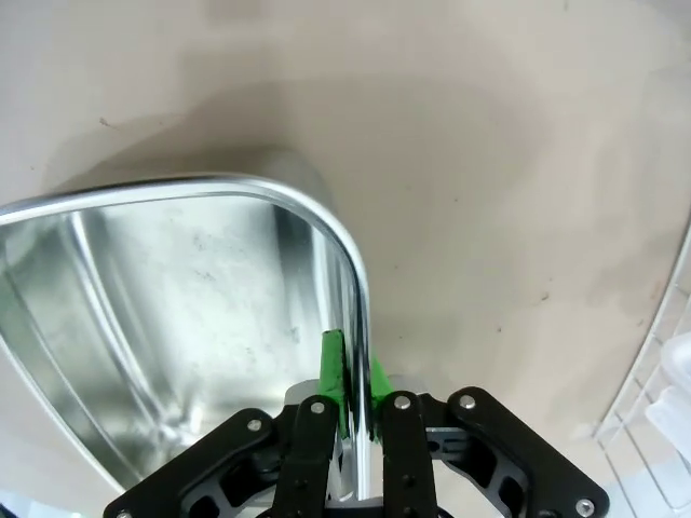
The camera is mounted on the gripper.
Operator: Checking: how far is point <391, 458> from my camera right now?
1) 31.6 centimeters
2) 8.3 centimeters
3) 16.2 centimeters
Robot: 2)
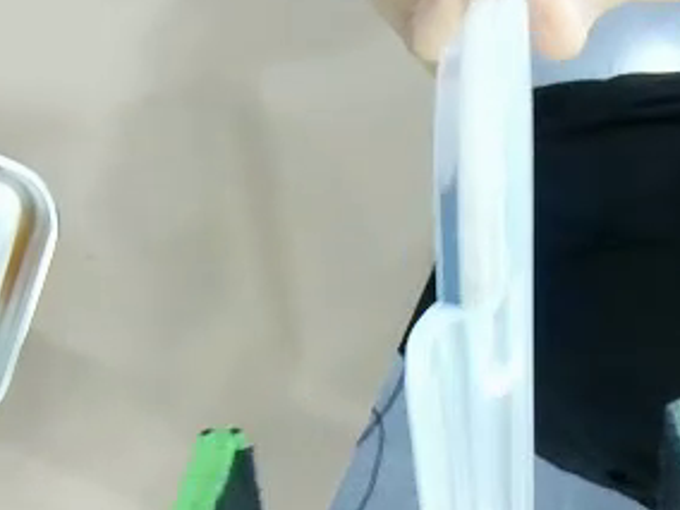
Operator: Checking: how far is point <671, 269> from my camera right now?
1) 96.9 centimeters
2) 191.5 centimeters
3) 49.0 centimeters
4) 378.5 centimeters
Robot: 3)
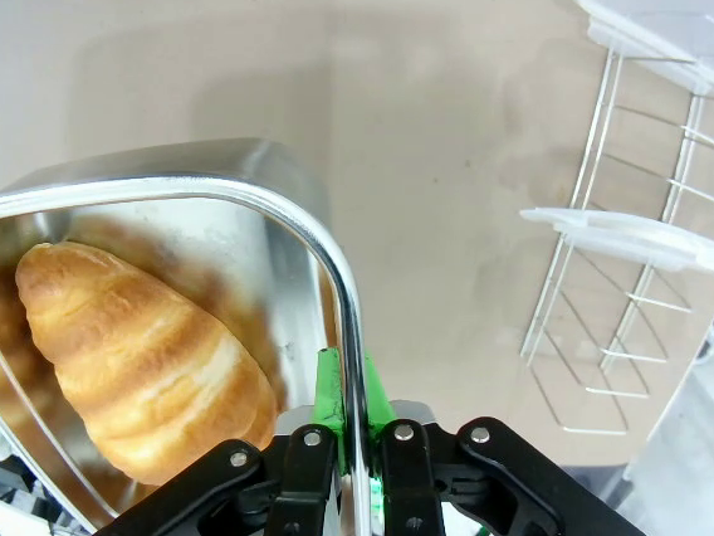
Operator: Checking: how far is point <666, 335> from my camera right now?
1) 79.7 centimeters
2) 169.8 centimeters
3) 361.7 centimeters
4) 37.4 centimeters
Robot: 4)
